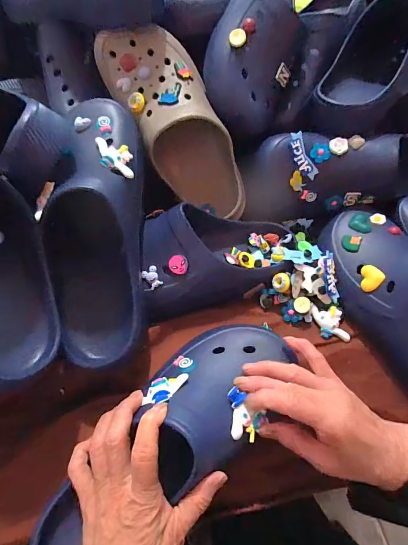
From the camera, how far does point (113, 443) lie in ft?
0.93

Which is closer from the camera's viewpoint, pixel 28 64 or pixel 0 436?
pixel 0 436

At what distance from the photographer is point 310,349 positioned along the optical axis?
12.95 inches

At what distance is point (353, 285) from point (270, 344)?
144 millimetres

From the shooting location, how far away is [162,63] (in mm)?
419

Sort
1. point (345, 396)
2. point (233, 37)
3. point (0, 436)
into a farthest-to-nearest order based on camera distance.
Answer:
1. point (233, 37)
2. point (0, 436)
3. point (345, 396)

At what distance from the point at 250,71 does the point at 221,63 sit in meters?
0.04

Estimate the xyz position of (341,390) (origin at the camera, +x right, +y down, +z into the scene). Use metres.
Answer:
(0.123, 0.105, 0.294)

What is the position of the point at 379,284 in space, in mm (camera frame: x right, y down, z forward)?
(209, 15, 392)

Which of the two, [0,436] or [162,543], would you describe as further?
[0,436]

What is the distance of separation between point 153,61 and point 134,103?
5.9cm

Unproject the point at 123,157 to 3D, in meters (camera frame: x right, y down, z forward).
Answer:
(-0.086, -0.124, 0.356)

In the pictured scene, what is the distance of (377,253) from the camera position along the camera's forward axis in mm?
411

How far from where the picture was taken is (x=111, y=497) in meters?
0.26

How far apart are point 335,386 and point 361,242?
0.21m

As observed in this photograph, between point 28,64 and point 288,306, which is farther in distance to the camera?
point 28,64

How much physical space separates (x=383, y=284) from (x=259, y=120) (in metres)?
0.26

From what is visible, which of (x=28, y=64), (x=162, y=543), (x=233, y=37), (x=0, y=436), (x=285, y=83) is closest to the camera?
(x=162, y=543)

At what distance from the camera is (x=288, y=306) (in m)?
0.43

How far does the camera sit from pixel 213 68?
420 millimetres

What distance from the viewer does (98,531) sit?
25.4 cm

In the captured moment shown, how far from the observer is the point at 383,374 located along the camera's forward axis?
0.39 meters

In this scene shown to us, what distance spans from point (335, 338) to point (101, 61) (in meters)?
0.46
